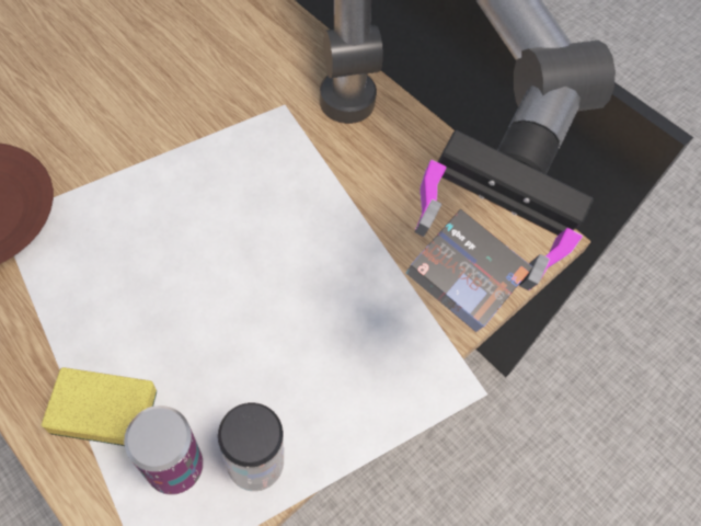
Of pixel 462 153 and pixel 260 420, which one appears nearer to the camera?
pixel 462 153

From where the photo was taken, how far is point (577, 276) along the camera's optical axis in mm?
1191

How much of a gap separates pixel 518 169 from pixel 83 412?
1.761ft

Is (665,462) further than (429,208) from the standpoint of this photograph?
Yes

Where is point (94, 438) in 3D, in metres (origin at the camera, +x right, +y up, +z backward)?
(-0.291, -0.200, -0.785)

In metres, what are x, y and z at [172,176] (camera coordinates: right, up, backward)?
(-0.253, 0.123, -0.987)

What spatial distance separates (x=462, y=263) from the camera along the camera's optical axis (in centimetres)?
61.4

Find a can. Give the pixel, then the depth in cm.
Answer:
[252, 445], 68.9 cm

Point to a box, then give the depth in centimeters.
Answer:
[469,271], 61.2 centimeters

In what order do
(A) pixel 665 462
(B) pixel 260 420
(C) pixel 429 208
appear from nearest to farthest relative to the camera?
1. (C) pixel 429 208
2. (B) pixel 260 420
3. (A) pixel 665 462

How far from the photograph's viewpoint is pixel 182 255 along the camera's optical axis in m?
0.93

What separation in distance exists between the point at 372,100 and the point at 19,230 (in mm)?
531

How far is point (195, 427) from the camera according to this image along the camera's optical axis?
81.5 cm

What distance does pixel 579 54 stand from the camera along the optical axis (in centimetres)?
66.2

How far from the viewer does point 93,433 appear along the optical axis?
0.77 metres

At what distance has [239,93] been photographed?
107.3cm

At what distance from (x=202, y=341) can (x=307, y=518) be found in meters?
0.69

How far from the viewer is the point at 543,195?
0.63m

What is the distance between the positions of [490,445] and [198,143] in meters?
0.91
